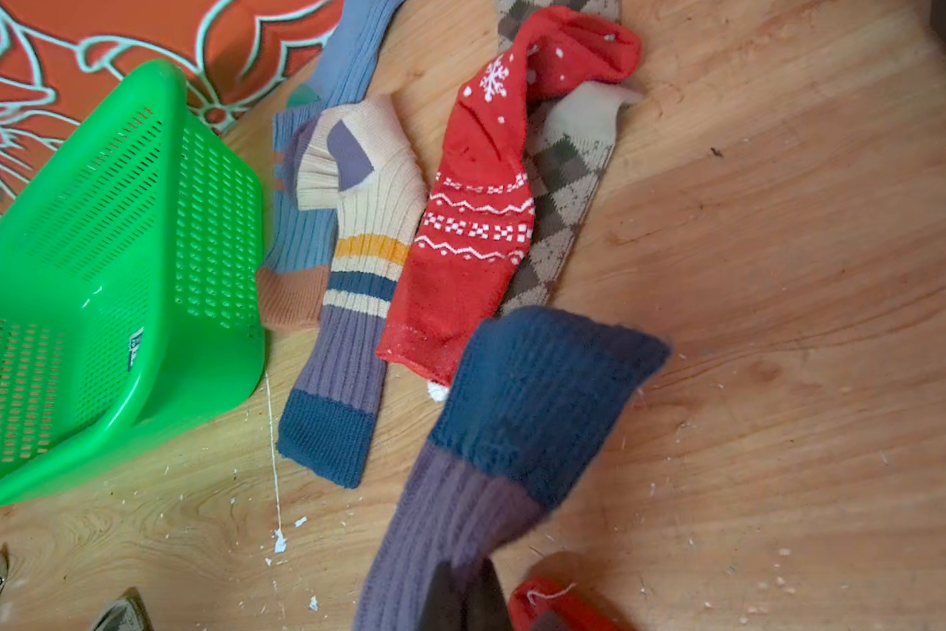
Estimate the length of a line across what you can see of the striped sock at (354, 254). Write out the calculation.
Physical size ≈ 22.6 cm
Edge pixels: (340, 485), (365, 101)
Size in the image = sqrt((365 - 340)^2 + (485 - 101)^2) = 385 px
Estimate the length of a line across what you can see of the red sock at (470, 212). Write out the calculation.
Physical size ≈ 20.9 cm
Edge pixels: (386, 360), (585, 14)
Size in the image = sqrt((585 - 386)^2 + (360 - 14)^2) = 399 px
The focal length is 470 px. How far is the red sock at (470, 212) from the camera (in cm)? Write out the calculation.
Depth = focal length * physical size / size in the image = 470 * 20.9 / 399 = 24.6 cm
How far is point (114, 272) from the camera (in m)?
0.510
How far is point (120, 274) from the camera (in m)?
0.508
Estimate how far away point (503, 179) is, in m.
0.249
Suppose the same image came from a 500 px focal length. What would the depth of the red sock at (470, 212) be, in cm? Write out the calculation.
Depth = focal length * physical size / size in the image = 500 * 20.9 / 399 = 26.2 cm
